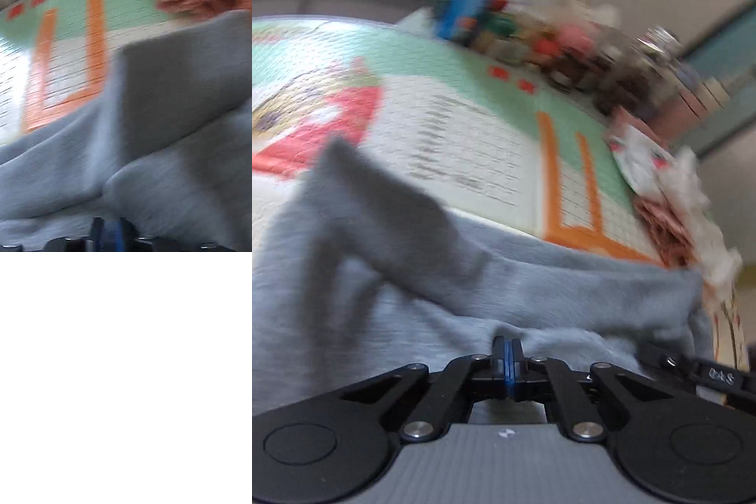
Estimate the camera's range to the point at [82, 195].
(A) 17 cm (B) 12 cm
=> A
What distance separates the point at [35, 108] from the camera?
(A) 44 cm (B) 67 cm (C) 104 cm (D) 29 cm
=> D
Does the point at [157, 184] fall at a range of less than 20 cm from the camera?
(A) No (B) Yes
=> B
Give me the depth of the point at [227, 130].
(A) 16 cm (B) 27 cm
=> A
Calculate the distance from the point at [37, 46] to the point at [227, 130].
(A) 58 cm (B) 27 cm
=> B
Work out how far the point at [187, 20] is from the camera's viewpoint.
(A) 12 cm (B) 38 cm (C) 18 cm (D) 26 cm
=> D
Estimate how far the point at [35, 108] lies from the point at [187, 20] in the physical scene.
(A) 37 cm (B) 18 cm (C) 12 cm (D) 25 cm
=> B
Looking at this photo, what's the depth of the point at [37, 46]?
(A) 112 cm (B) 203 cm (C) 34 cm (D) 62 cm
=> C
